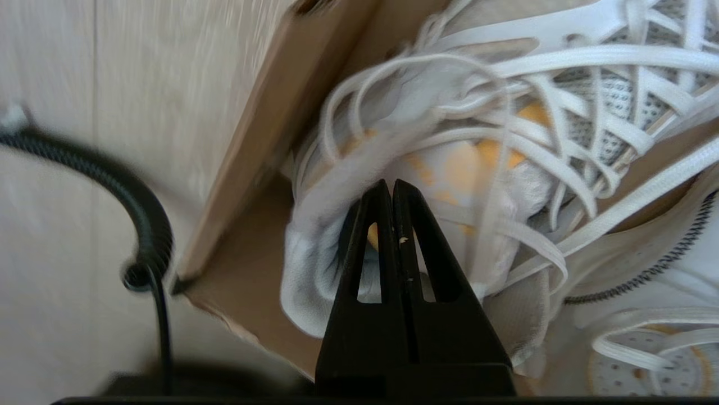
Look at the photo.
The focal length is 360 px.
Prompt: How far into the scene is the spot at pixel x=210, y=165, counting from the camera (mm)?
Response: Estimated at 301 mm.

